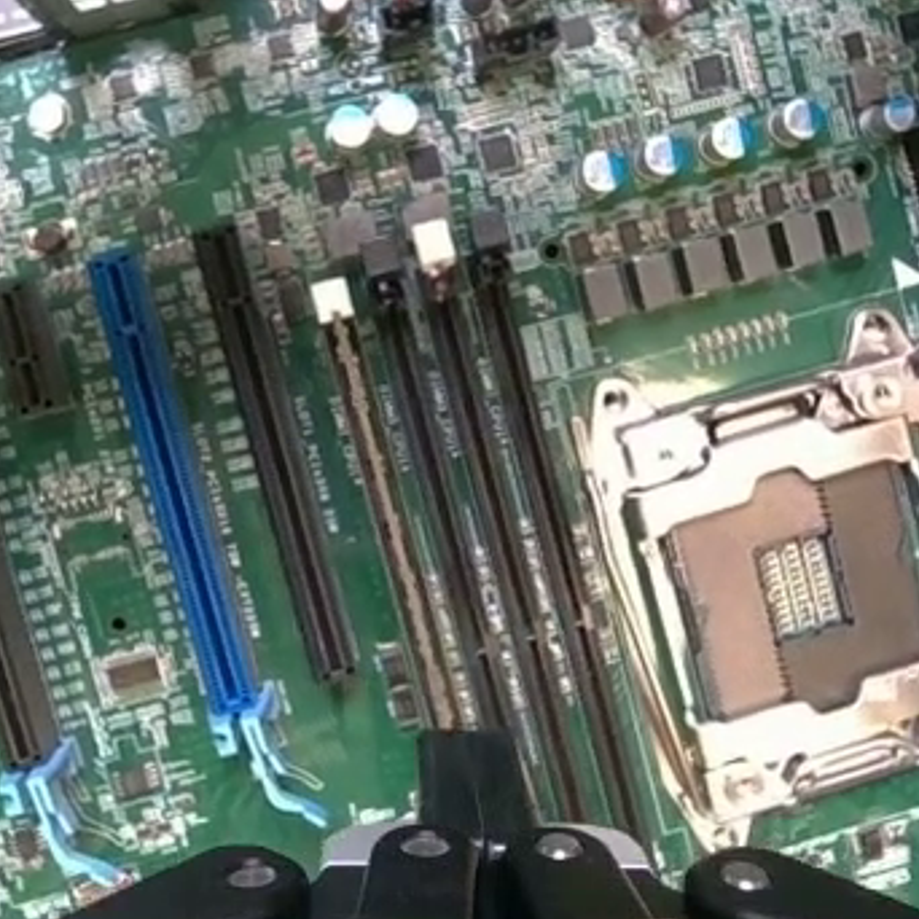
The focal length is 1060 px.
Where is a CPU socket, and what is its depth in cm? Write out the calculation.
Position in the image: (807, 619)
Edges: (752, 396), (850, 786)
Span in the image = sqrt((850 - 752)^2 + (786 - 396)^2) = 402 px
Physical span: about 8.4 cm
Depth = focal length * physical span / span in the image = 1060 * 8.4 / 402 = 22.1 cm
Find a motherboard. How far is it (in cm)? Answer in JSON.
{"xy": [108, 433], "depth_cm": 21.0}
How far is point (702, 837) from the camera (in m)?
0.22
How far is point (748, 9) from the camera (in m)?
0.21
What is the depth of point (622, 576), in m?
0.21
